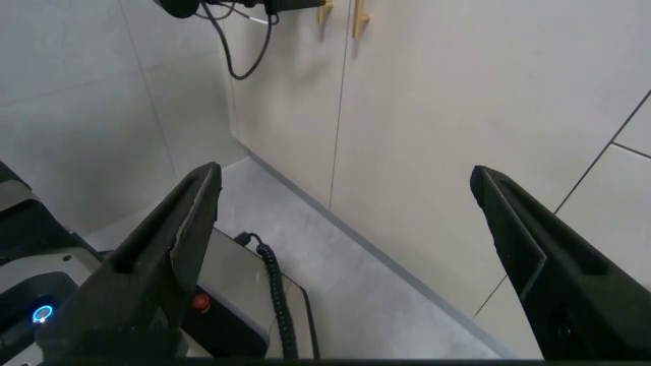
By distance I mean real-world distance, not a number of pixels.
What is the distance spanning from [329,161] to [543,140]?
44.2 centimetres

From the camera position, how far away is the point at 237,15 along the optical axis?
755mm

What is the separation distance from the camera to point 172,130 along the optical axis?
918mm

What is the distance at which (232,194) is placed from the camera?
1.029m

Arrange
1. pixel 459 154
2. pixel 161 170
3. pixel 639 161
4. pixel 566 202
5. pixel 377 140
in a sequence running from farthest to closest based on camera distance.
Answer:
pixel 161 170
pixel 377 140
pixel 459 154
pixel 566 202
pixel 639 161

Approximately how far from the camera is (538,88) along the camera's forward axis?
0.381m

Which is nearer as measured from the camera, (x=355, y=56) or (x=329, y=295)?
(x=355, y=56)

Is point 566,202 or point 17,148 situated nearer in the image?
point 566,202

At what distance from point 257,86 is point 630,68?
710 mm

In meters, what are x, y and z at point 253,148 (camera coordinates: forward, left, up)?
(1.023, 0.224, 0.114)

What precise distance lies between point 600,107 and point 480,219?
0.758 feet

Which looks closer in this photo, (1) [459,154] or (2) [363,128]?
(1) [459,154]

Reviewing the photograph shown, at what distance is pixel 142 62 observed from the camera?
77.1 cm

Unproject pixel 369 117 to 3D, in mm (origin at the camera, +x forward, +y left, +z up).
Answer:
(601, -80, 125)

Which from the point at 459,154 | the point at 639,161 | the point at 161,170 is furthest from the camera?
the point at 161,170

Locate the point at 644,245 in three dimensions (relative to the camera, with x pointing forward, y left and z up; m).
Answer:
(0.379, -0.369, -0.069)

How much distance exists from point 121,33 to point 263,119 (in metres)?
0.368

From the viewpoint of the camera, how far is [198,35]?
824mm

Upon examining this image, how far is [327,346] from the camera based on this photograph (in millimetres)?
721

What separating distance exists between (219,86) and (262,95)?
189 millimetres

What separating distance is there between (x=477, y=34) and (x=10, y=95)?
84.6 centimetres

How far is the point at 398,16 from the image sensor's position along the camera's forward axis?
1.526 ft

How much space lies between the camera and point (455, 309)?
73.2 centimetres
